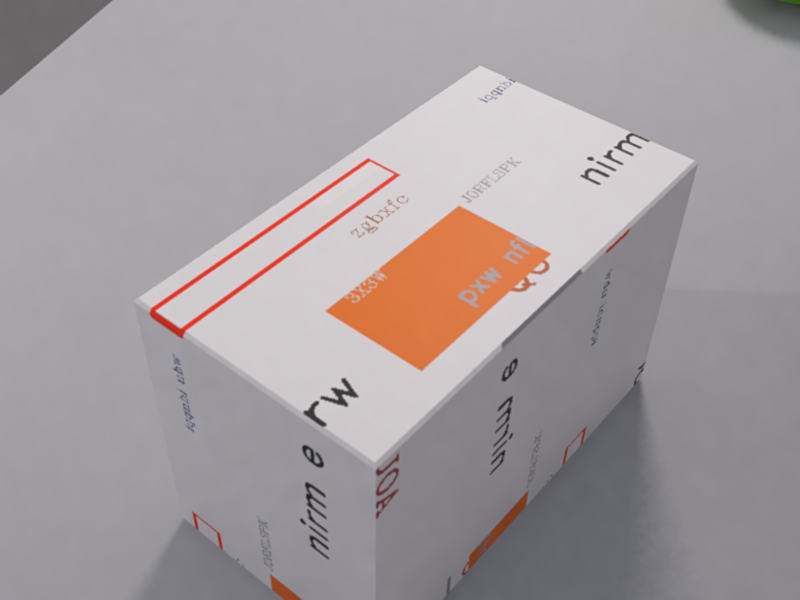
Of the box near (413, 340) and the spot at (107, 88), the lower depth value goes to the box near (413, 340).
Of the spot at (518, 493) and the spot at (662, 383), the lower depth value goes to the spot at (518, 493).
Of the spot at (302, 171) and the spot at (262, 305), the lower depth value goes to the spot at (262, 305).
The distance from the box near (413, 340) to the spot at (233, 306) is 0.039 m.
